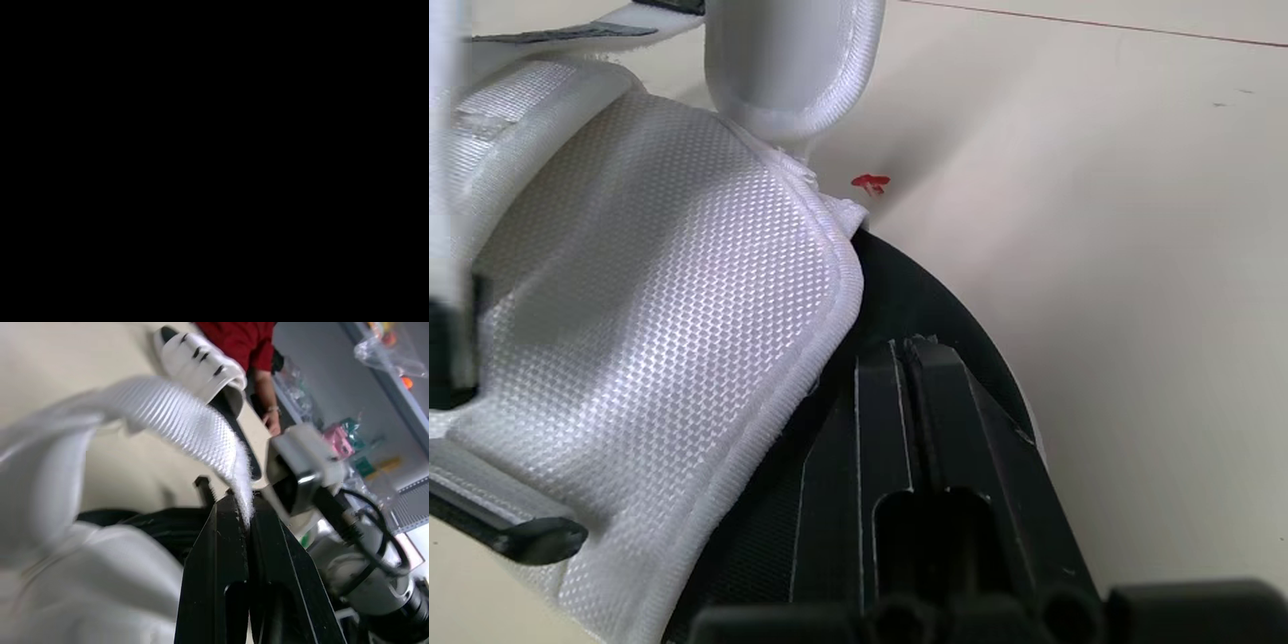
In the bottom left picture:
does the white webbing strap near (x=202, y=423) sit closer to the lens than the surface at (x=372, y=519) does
Yep.
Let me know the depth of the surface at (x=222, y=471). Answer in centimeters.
It's roughly 7.4 cm from the lens.
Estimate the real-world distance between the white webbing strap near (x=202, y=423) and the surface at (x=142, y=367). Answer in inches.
Close to 12.2 in.
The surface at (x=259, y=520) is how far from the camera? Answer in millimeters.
About 73 mm.
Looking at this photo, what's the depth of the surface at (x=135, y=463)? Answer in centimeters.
Looks like 23.7 cm.
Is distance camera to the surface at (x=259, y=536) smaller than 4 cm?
Nope.
